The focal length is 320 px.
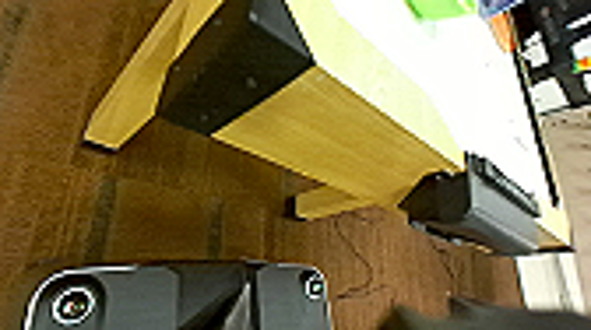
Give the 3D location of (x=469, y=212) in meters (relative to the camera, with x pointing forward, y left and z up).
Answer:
(0.321, -0.176, -0.048)

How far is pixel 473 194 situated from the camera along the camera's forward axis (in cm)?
32.5

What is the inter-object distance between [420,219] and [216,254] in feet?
2.523

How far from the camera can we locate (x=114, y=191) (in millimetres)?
846

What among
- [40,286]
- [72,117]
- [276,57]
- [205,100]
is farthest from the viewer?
[72,117]

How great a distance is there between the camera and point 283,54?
0.633ft

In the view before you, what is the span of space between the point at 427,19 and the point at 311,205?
81.9 cm

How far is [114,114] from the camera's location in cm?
66.3

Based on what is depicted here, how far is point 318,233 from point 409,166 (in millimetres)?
1016

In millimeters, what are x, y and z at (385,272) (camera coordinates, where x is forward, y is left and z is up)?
(1531, -431, -515)

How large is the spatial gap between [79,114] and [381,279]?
1.358 metres

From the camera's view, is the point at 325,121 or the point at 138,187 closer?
the point at 325,121

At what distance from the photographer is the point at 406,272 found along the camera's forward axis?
1642 millimetres

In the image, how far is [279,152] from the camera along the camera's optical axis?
32.6cm

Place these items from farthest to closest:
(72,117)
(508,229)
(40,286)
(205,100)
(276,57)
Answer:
(72,117) → (40,286) → (508,229) → (205,100) → (276,57)

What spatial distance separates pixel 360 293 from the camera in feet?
4.529

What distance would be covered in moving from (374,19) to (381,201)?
238mm

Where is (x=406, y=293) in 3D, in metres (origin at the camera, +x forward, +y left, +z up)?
(1.586, -0.552, -0.639)

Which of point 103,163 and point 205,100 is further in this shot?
point 103,163

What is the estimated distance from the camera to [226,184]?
3.550ft

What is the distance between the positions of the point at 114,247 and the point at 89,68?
1.636 ft

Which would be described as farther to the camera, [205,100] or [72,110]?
[72,110]

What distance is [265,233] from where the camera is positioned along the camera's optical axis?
3.722ft
